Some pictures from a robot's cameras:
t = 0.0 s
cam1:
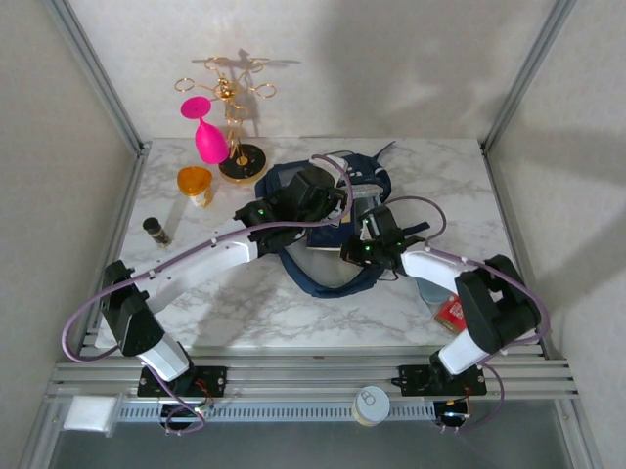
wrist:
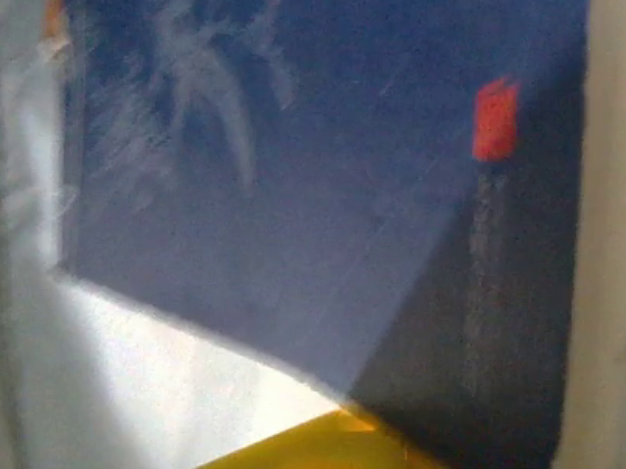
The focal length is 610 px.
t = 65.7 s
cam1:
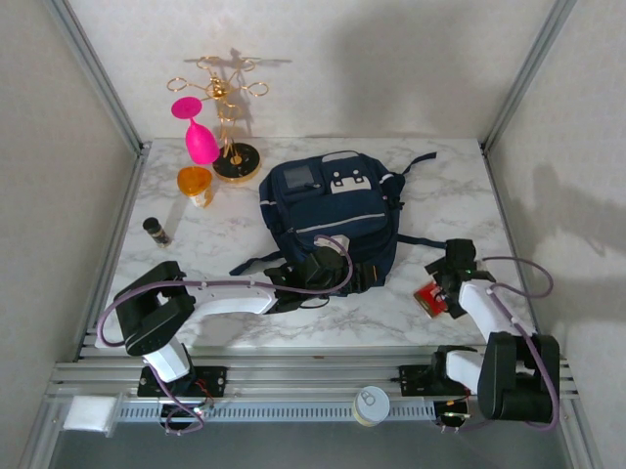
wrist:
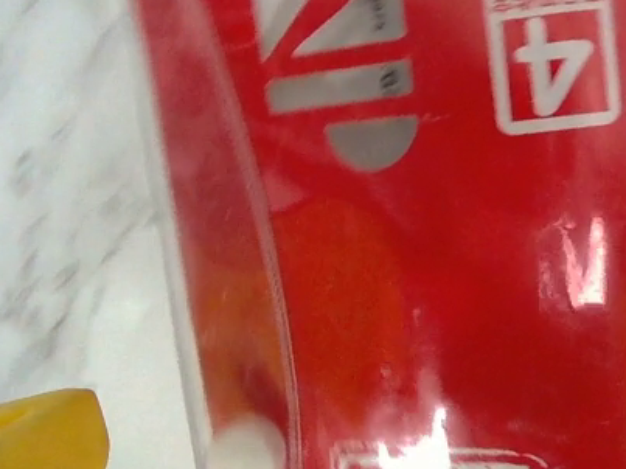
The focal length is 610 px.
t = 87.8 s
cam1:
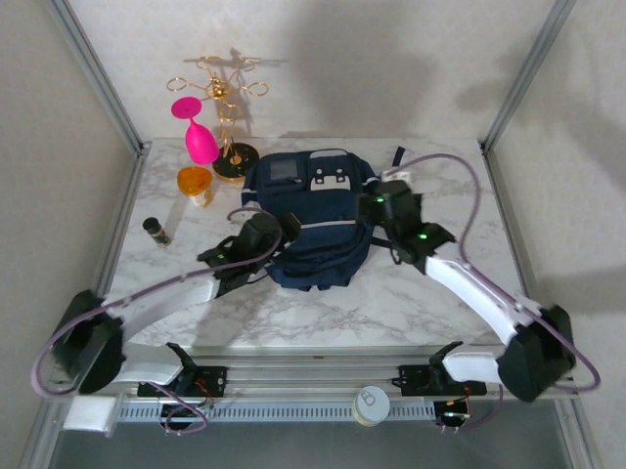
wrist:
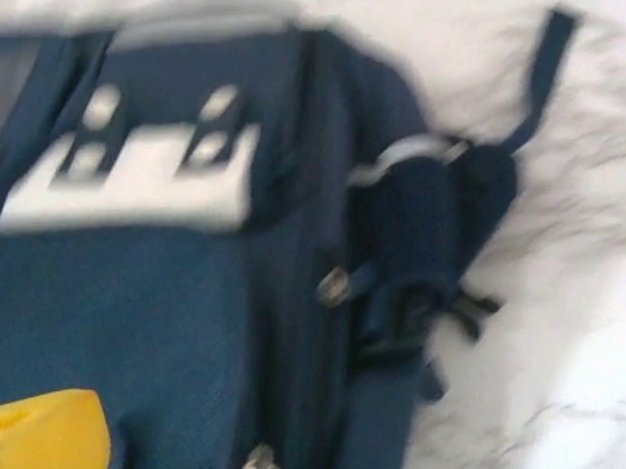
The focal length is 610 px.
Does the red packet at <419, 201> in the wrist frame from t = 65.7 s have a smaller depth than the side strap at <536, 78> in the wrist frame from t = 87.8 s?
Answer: yes
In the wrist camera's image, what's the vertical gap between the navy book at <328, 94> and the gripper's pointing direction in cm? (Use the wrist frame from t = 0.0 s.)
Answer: up 4.9 cm
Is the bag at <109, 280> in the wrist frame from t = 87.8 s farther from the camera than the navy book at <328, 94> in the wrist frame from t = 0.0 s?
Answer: yes
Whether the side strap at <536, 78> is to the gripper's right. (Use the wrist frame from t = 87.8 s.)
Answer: yes
